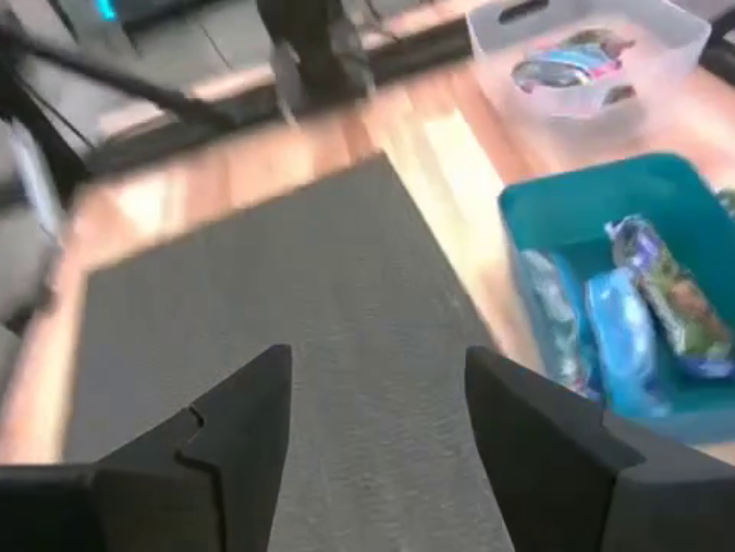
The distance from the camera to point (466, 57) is 639 mm.
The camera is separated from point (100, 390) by 420 mm.
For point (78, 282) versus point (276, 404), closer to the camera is point (276, 404).
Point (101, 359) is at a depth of 445 mm.
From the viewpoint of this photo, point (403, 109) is 595 mm away.
